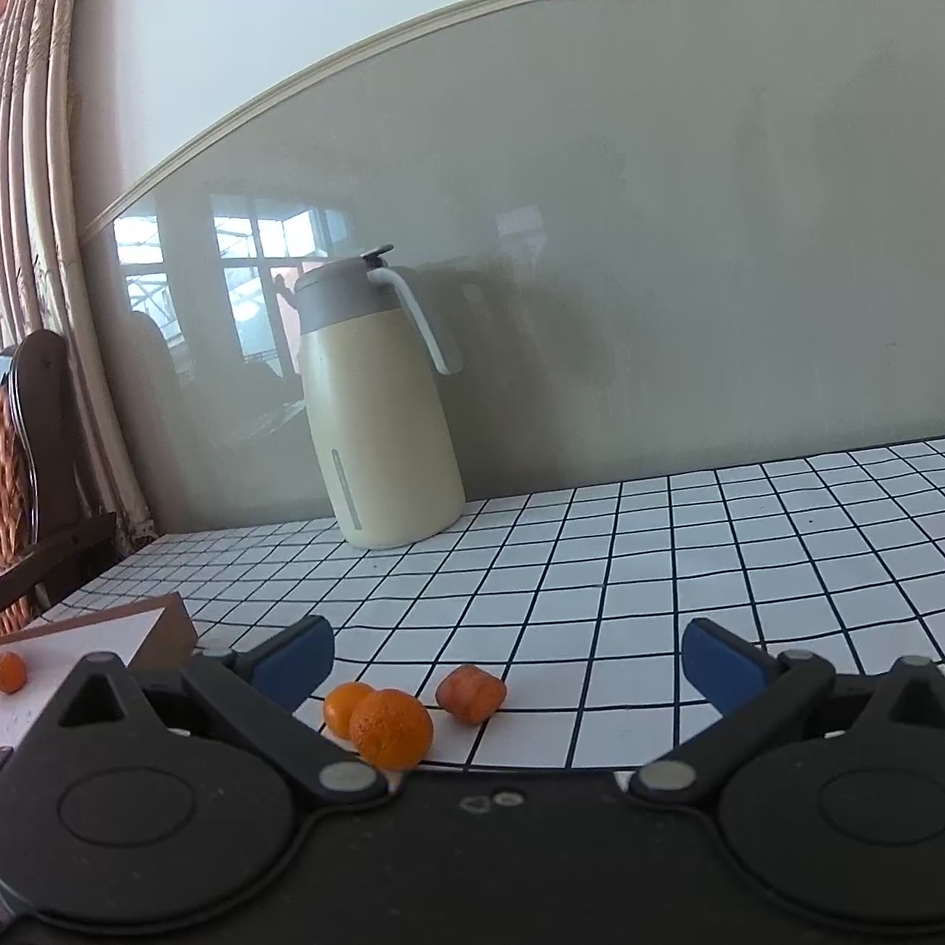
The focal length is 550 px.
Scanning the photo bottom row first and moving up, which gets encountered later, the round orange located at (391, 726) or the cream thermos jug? the cream thermos jug
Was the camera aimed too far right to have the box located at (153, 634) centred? yes
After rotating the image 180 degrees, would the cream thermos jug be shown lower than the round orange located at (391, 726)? yes
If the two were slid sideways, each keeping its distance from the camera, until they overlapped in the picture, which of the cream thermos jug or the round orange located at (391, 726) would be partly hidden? the cream thermos jug
